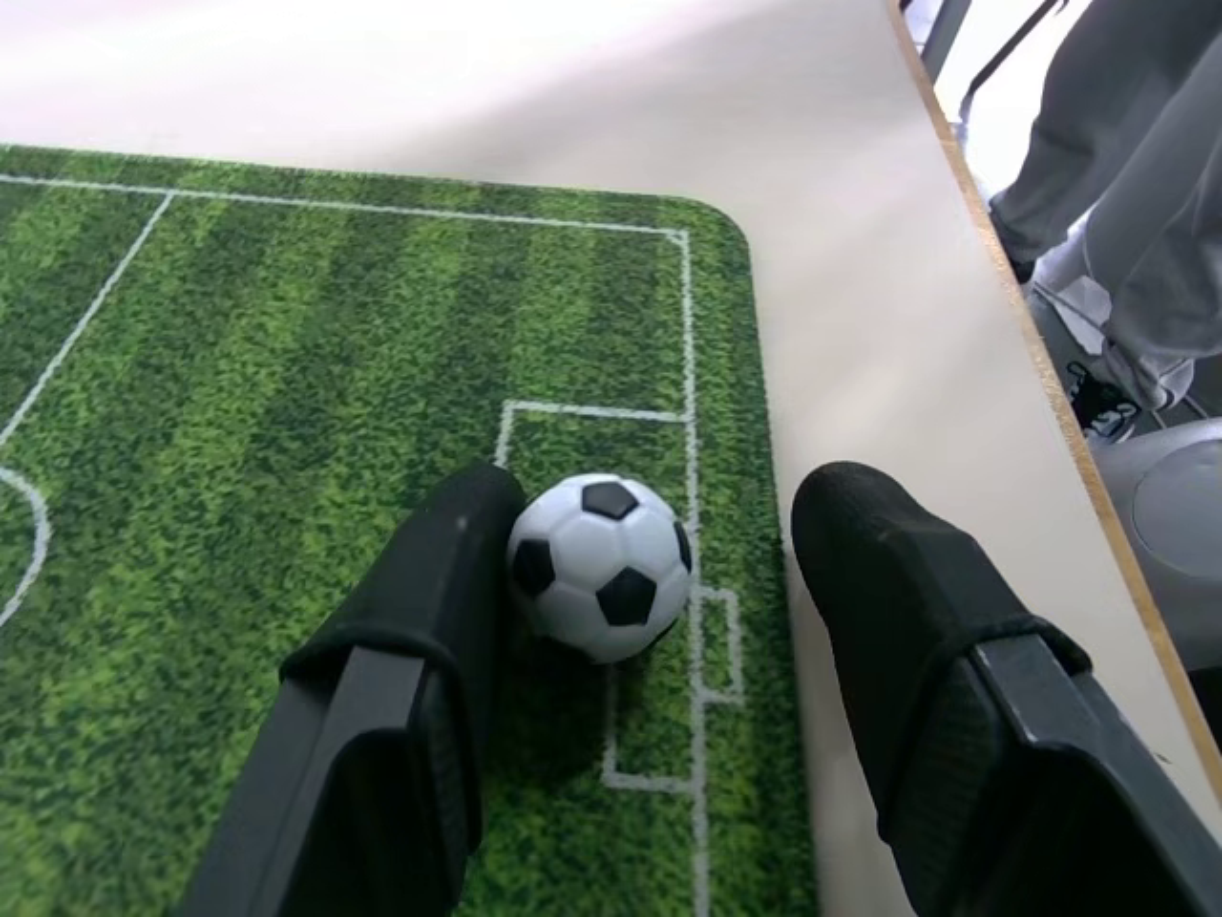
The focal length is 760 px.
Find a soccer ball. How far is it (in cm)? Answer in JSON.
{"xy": [602, 564], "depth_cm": 8.6}
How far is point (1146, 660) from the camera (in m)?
0.104
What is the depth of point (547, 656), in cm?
9.8
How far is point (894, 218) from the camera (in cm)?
16.8
